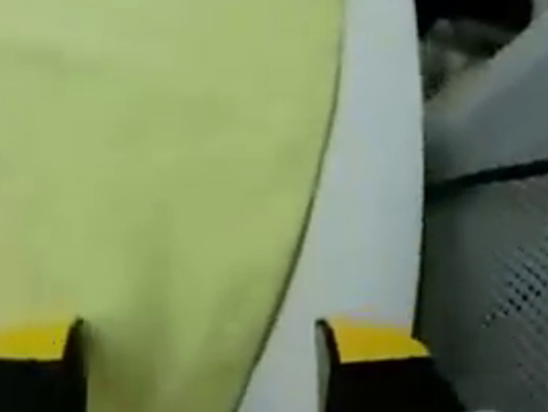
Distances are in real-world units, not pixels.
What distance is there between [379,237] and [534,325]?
2.50 inches

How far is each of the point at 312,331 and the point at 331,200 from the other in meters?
0.047

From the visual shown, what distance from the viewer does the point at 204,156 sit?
0.512 ft

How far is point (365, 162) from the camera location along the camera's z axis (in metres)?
0.162

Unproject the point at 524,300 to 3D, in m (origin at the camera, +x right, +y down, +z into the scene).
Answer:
(0.083, 0.033, 0.122)

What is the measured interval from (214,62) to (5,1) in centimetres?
14.0

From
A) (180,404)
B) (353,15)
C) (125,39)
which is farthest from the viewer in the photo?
(353,15)

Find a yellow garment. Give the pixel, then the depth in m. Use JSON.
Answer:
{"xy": [111, 117], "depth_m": 0.160}

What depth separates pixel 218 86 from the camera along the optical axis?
172mm

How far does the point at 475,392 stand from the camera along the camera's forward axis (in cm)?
12.4

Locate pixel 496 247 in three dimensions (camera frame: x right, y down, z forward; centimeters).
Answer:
(7.9, 1.7, 13.9)

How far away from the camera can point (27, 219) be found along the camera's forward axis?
0.448ft

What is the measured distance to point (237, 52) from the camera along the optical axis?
0.183 m

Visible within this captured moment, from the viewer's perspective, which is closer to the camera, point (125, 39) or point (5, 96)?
point (5, 96)

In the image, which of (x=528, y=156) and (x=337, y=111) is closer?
(x=528, y=156)

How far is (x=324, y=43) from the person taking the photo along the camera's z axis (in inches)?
7.46

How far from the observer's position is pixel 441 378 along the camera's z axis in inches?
3.40

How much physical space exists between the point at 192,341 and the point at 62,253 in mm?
53
